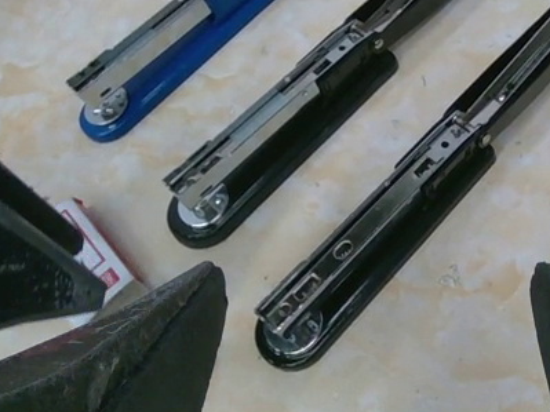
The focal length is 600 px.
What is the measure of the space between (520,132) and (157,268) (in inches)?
8.12

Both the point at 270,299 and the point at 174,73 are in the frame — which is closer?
the point at 270,299

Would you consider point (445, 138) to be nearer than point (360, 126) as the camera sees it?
Yes

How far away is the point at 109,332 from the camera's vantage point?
104 millimetres

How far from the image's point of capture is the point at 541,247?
0.879 ft

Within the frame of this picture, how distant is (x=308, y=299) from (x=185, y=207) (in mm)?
99

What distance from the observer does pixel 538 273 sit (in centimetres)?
13.6

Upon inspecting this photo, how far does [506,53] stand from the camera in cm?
28.8

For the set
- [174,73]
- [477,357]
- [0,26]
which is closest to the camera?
[477,357]

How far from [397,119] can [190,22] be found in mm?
145

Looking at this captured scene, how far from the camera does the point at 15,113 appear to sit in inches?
16.82

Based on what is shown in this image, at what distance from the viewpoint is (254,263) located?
1.046 feet

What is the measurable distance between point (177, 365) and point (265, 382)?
0.178 m

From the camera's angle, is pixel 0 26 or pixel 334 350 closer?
pixel 334 350

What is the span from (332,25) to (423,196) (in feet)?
0.477

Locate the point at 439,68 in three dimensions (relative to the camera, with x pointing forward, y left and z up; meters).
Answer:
(0.330, -0.094, 0.079)

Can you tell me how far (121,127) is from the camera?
1.261ft

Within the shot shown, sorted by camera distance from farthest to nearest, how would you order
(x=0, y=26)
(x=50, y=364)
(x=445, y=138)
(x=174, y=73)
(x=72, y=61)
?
(x=0, y=26), (x=72, y=61), (x=174, y=73), (x=445, y=138), (x=50, y=364)

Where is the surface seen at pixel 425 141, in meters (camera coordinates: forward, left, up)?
(0.281, -0.073, 0.031)

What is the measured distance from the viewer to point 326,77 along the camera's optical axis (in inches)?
12.58

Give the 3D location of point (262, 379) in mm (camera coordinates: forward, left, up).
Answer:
(291, 5, -82)

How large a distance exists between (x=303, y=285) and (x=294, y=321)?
0.016 meters

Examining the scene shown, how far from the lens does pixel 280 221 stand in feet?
1.065
